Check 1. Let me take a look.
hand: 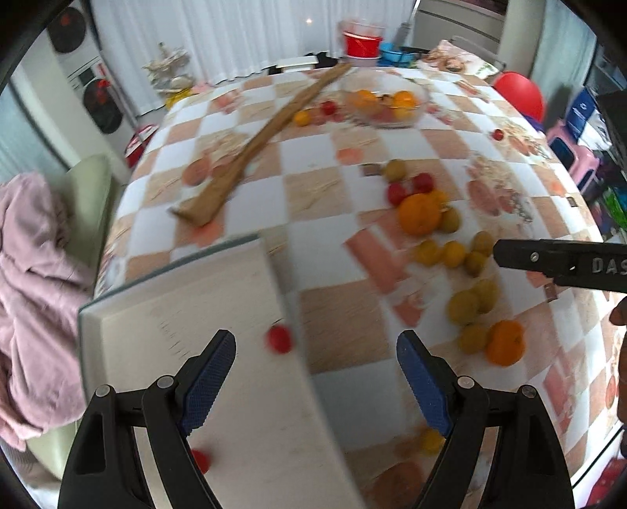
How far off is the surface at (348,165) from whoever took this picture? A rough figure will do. 25 cm
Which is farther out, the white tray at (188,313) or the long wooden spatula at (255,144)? The long wooden spatula
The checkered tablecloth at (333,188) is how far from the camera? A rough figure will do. 24 cm
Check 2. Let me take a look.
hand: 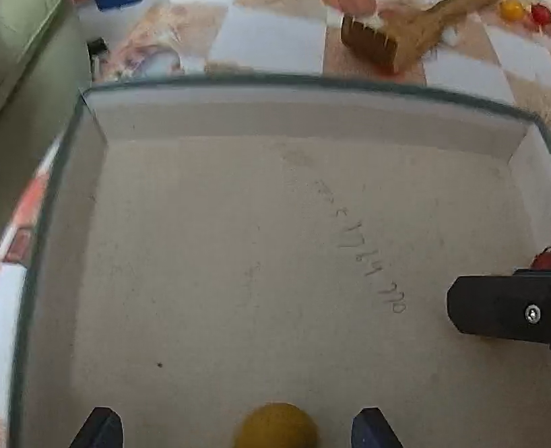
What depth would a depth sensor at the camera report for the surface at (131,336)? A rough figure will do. 14 cm
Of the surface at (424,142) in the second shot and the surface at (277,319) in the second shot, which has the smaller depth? The surface at (277,319) in the second shot
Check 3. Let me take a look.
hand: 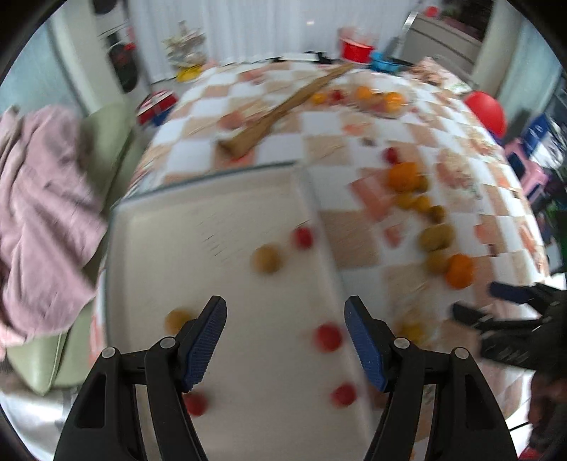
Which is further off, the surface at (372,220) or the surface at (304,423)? The surface at (372,220)
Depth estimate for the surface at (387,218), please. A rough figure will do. 23 cm
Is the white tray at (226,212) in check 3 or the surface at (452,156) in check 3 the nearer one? The white tray at (226,212) in check 3
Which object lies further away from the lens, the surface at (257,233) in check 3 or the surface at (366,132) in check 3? The surface at (366,132) in check 3
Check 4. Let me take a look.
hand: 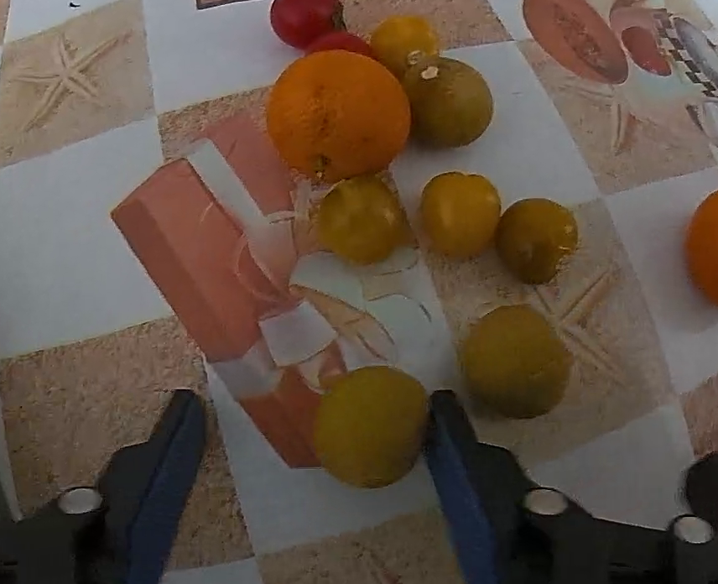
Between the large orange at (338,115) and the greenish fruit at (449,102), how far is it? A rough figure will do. 3 cm
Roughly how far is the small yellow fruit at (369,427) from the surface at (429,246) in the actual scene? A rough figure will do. 6 cm
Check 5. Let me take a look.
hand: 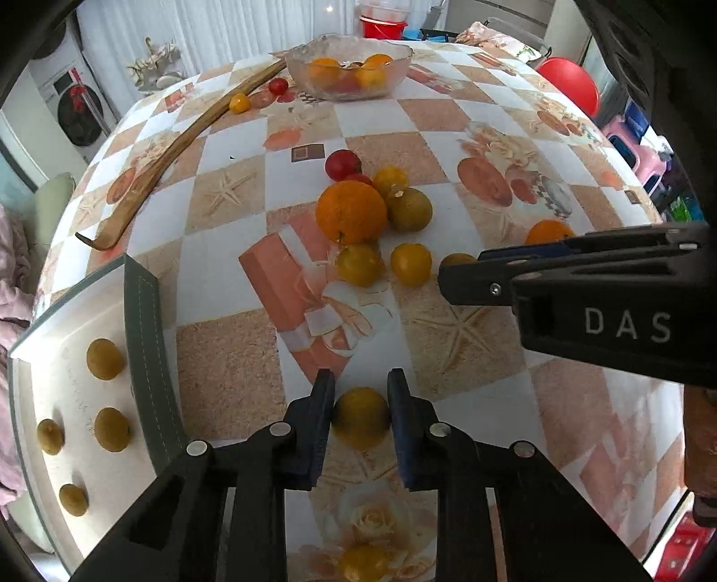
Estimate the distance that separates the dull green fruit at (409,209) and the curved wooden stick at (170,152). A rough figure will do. 24 cm
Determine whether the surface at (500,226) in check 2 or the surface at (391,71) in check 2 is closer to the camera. The surface at (500,226) in check 2
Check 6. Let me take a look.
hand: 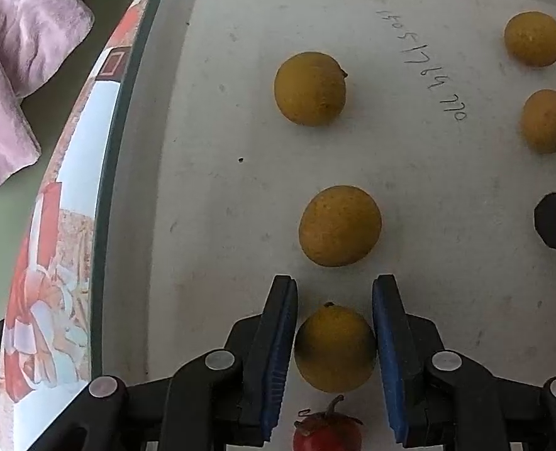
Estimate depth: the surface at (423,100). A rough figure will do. 14 cm
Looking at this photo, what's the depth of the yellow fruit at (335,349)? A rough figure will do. 11 cm
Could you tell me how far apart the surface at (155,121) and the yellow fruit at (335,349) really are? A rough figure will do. 11 cm
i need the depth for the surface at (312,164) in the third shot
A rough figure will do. 26 cm
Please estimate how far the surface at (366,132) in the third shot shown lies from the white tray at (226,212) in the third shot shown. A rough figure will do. 25 cm
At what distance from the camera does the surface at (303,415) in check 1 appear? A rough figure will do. 15 cm
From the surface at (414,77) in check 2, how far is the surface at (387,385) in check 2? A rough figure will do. 18 cm
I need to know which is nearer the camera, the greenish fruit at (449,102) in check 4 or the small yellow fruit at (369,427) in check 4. The small yellow fruit
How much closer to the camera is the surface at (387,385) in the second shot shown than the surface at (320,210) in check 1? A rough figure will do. 9 cm
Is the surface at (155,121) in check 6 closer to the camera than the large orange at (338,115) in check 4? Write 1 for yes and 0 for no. 0
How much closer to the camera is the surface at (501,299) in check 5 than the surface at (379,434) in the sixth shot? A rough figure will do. 3 cm
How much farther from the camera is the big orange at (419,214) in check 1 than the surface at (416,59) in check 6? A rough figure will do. 3 cm
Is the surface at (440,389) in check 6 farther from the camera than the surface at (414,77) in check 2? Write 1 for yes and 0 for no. 0
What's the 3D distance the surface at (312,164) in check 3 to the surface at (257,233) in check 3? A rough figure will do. 12 cm
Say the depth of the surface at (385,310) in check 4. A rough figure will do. 14 cm
